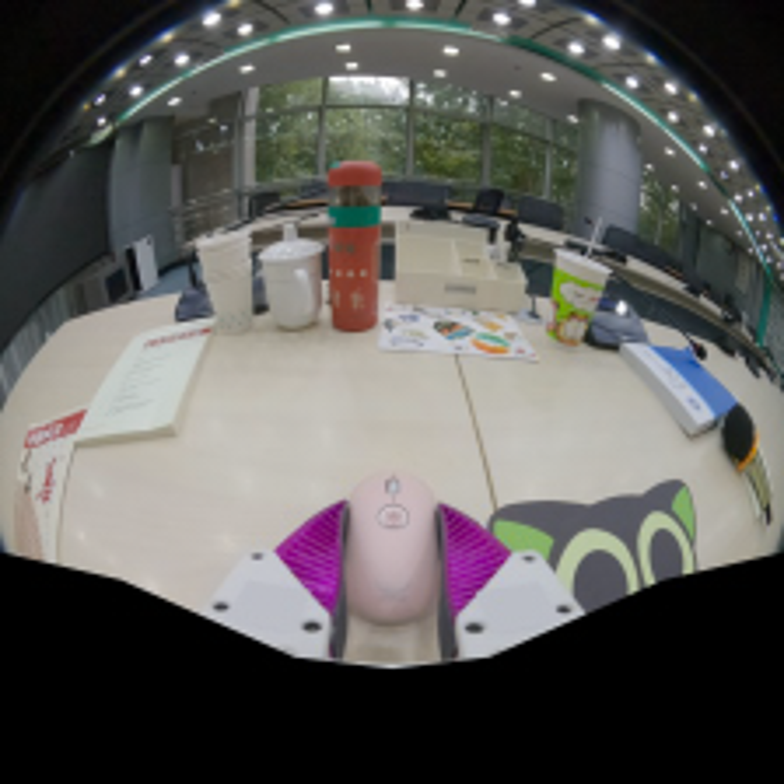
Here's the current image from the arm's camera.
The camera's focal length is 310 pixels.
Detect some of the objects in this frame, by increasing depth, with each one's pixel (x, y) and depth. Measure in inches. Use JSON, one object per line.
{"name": "white notebook", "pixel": [145, 390], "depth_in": 10.7}
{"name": "red bottle", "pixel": [355, 187], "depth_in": 11.4}
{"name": "white textured cup", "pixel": [222, 257], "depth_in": 12.5}
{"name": "green paper cup", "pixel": [579, 285], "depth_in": 13.1}
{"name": "white mug", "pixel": [292, 271], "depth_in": 13.3}
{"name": "sticker sheet", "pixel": [404, 327], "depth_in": 16.4}
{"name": "beige storage box", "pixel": [439, 264], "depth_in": 18.8}

